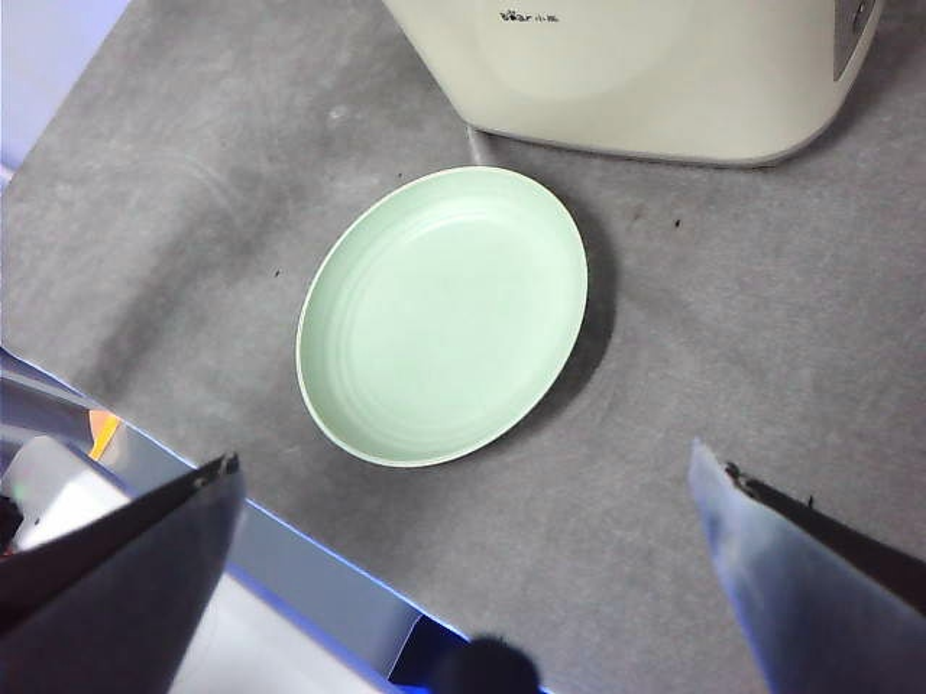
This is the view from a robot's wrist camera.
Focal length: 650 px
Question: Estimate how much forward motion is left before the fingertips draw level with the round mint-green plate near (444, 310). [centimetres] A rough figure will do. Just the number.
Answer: 28

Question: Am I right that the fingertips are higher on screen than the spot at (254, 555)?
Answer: Yes

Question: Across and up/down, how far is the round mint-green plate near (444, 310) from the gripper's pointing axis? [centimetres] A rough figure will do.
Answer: 2 to the left, 6 down

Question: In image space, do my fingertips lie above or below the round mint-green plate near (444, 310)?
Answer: Below

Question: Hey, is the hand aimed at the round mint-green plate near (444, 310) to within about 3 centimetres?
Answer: No

